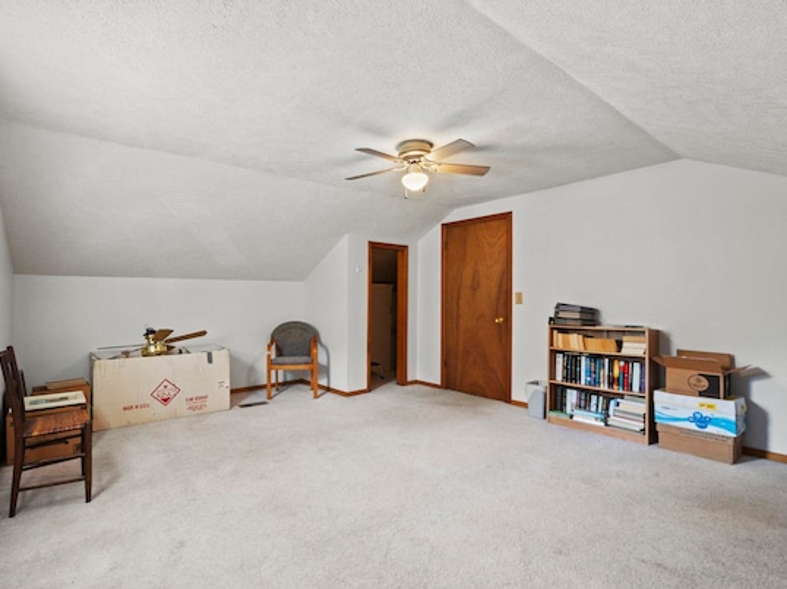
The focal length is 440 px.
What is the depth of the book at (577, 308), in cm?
409.4
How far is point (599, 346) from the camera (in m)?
3.81
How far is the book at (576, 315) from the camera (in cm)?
406.6
